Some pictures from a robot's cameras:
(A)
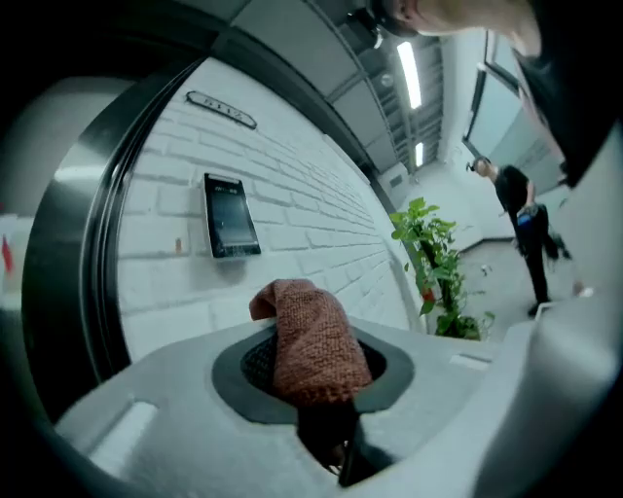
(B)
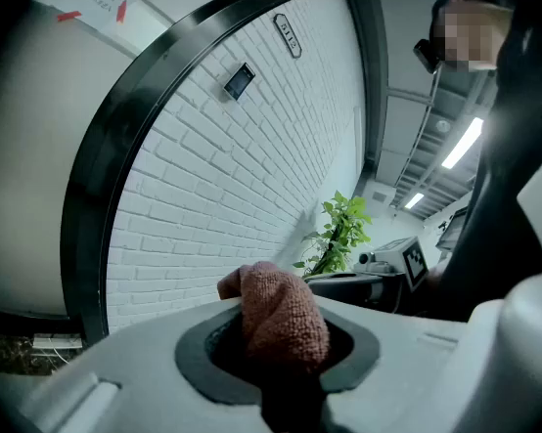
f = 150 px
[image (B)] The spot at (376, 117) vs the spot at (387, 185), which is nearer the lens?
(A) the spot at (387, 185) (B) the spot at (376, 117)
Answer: B
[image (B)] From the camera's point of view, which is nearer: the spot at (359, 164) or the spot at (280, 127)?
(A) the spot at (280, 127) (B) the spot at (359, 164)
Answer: A
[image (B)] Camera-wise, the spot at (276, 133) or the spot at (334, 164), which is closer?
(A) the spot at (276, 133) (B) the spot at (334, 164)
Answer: A
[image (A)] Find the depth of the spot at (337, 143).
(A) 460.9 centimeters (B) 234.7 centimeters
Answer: B
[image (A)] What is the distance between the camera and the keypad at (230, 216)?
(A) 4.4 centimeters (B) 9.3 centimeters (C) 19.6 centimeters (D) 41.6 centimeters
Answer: C
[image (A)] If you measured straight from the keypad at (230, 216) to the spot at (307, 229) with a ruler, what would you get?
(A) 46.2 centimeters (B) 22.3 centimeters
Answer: B
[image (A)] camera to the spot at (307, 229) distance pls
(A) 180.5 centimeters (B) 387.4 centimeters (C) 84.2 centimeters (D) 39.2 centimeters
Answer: D
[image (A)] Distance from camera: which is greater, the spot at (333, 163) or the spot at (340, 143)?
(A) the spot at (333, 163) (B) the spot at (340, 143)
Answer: B
